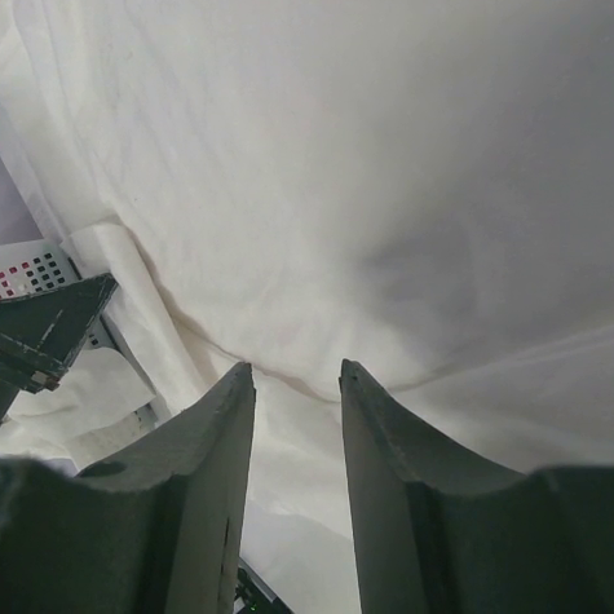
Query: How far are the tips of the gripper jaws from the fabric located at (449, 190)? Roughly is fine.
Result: 0.07 m
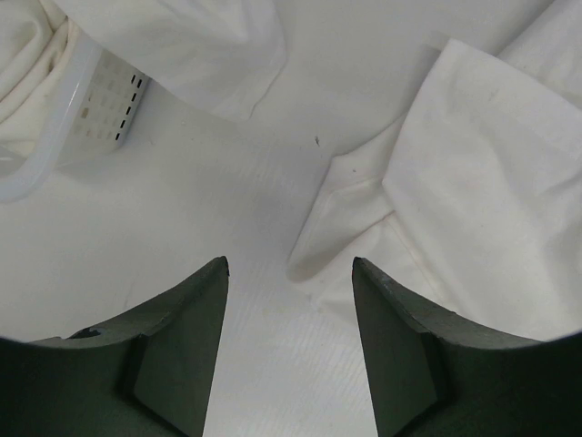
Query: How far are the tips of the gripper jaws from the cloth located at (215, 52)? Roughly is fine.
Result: 0.13 m
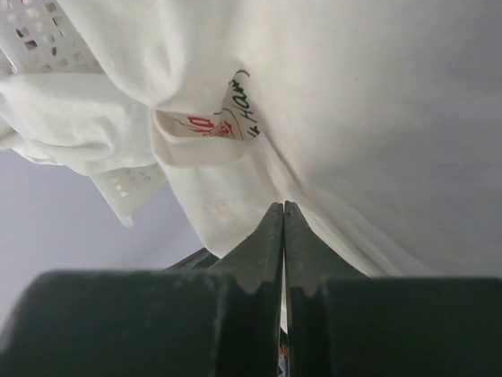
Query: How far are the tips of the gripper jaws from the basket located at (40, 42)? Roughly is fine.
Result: 0.28 m
